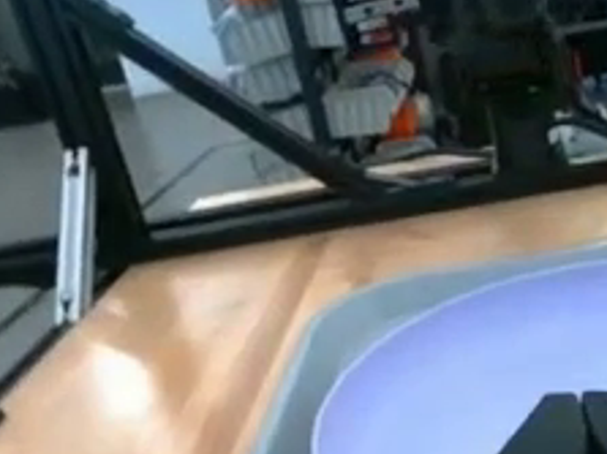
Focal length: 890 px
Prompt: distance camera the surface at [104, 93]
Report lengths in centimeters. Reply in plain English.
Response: The surface at [104, 93] is at a depth of 78.7 centimeters.

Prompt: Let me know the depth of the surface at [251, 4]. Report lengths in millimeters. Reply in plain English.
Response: Seen from the camera, the surface at [251, 4] lies at a depth of 2752 millimeters.

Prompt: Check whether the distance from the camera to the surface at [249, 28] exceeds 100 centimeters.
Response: yes

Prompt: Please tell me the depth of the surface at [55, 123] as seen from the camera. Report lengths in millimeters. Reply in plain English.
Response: In this image, the depth of the surface at [55, 123] is roughly 778 millimeters.

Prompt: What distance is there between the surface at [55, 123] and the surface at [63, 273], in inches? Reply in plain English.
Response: The 3D distance between the surface at [55, 123] and the surface at [63, 273] comes to 5.1 inches.

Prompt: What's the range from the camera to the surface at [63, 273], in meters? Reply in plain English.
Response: The depth of the surface at [63, 273] is 0.735 meters.

